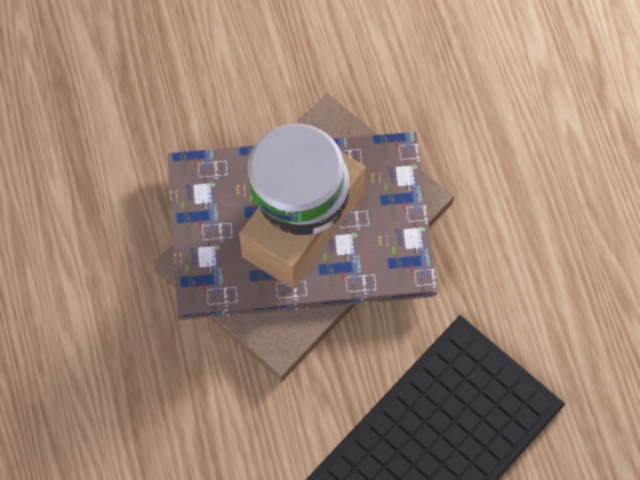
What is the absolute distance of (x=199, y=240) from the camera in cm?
148.6

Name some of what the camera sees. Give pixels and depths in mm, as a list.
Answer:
- can (295, 173): 1367 mm

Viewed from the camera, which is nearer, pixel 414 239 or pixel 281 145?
pixel 281 145

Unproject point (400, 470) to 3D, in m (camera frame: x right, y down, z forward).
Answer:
(0.074, 0.211, 1.421)

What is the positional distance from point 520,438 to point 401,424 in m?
0.111

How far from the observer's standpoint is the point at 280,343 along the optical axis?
1.463m

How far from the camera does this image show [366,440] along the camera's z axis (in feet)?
4.698

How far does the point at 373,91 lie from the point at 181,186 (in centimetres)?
22.7

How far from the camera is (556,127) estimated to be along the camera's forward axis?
156.8 centimetres

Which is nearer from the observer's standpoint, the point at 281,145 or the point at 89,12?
the point at 281,145

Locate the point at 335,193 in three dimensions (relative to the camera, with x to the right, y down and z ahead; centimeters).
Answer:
(1.4, -4.1, 136.9)

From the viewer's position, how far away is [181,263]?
4.847ft

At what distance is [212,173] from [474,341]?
0.301 metres

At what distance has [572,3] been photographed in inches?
63.82

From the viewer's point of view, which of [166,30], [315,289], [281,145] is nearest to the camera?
[281,145]

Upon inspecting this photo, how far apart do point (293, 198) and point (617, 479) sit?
1.317 feet

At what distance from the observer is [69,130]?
61.78 inches

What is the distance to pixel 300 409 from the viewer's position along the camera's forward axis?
4.792ft
